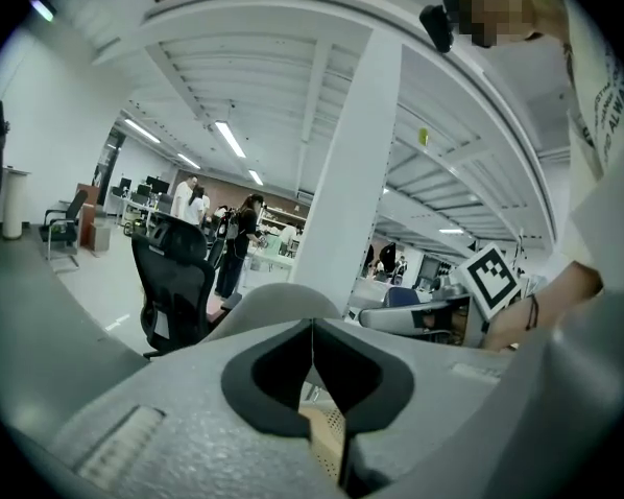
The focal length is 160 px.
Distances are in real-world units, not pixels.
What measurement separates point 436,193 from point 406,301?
1016 mm

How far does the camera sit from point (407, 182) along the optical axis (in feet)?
3.50

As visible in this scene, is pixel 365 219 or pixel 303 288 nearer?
pixel 303 288

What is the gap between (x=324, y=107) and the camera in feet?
5.33

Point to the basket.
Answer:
[325,438]

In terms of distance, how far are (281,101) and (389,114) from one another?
2020 mm

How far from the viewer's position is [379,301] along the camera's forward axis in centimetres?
69.1

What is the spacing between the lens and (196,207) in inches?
98.88

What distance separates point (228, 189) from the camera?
13.381ft

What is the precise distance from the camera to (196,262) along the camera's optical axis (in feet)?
1.94

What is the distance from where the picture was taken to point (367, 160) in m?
0.51

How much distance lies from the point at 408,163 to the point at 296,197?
3.70 m

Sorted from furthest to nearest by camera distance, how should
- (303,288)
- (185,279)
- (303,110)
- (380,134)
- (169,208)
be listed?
(169,208) → (303,110) → (185,279) → (380,134) → (303,288)

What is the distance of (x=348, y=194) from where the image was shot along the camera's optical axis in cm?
51.1

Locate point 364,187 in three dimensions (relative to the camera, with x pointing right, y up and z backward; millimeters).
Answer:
(186, 219, -515)

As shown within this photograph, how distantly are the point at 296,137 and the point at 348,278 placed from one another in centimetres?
288.5

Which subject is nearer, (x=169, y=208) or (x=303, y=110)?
(x=303, y=110)

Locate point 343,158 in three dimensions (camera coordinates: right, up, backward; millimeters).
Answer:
(111, 320, -495)
